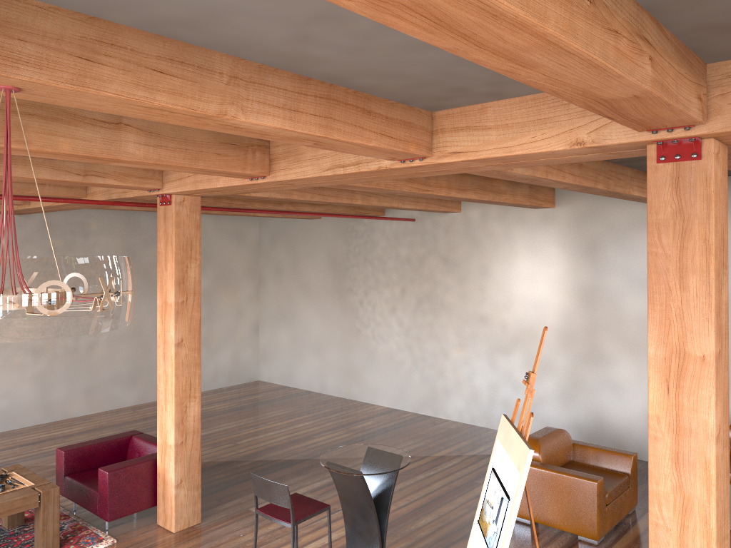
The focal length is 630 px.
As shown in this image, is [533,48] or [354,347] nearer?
[533,48]

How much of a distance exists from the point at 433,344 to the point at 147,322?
482 centimetres

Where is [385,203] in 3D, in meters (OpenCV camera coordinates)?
(0.26, -0.52, 8.06)

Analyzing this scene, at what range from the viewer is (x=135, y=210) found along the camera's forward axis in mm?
8705

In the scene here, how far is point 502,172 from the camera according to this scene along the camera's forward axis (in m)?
4.50

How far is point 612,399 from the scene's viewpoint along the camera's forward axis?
7.94 m

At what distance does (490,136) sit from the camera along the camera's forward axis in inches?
137

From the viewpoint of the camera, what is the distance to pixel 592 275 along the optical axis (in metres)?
8.11

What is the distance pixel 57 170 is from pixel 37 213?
4.98 meters

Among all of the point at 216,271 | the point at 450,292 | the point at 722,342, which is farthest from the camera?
the point at 216,271

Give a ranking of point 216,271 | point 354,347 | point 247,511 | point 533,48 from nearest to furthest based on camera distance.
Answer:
point 533,48, point 247,511, point 354,347, point 216,271

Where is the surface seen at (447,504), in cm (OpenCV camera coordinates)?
(83, 262, 639)

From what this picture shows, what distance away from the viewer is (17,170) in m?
4.75

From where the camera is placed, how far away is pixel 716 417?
113 inches

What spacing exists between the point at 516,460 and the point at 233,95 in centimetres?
234

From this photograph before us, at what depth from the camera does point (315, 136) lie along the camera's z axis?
10.1 ft

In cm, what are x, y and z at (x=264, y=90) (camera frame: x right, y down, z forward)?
(-44, -68, 278)

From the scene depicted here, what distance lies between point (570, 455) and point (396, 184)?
3296 millimetres

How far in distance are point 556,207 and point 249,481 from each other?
5.14 meters

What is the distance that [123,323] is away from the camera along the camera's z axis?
84.1 inches

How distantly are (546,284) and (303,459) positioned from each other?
3907 millimetres

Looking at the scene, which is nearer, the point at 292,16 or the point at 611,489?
the point at 292,16

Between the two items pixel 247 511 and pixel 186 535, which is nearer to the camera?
pixel 186 535
